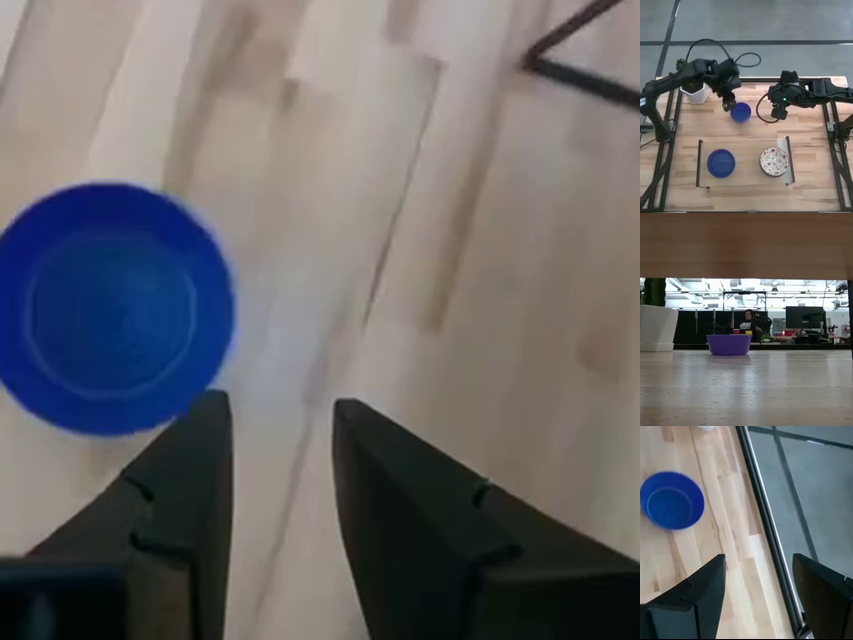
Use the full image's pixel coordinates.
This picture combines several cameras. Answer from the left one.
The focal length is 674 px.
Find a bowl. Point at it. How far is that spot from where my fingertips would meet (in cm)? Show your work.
Where the fingertips would meet: pixel (289, 426), depth ≈ 11.0 cm
Bowl: pixel (108, 307), depth ≈ 35.9 cm
Forward = object depth − fingertip depth = 35.9 − 11.0 = 24.9 cm
Right of the fingertips ≈ -7.3 cm
Down from the fingertips ≈ -2.0 cm
Total distance = √(forward² + right² + down²) = √(24.9² + (-7.3)² + (-2.0)²) = 26.0 cm
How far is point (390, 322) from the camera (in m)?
0.384
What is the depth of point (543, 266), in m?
0.401
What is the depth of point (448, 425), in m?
0.386
